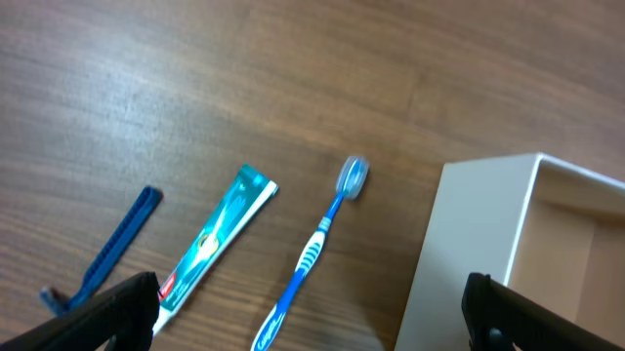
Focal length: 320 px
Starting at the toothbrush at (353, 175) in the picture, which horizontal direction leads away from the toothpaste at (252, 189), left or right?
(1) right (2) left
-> 1
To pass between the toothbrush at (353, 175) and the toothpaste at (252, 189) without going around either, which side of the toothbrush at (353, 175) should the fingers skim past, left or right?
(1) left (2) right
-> 1
